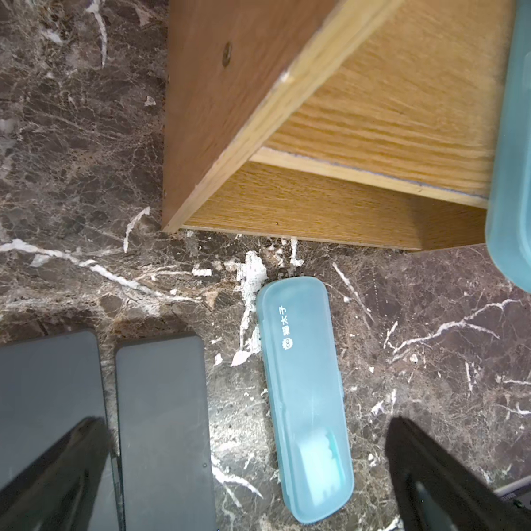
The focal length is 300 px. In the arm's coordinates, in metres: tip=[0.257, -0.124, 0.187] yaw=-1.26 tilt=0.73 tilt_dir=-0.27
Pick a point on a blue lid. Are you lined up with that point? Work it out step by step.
Blue lid: at (292, 305)
Going straight down, the gripper lands at: (159, 357)
Error right in the picture ≈ 0.124 m
Error up in the picture ≈ 0.037 m
Picture right, in the arm's axes = (cos(yaw), sin(yaw)) = (cos(-1.26), sin(-1.26)) = (0.306, -0.952)
Picture up, in the arm's axes = (-sin(yaw), cos(yaw)) = (0.952, 0.306)
Move = error right * picture right + error up * picture up = 0.124 * (0.306, -0.952) + 0.037 * (0.952, 0.306) = (0.073, -0.107) m
New position = tip + move = (0.257, -0.124) + (0.073, -0.107) = (0.330, -0.231) m
Distance to move = sqrt(0.073^2 + (-0.107)^2) = 0.130 m
Lined up (within 0.02 m)? 0.130 >= 0.02, so no
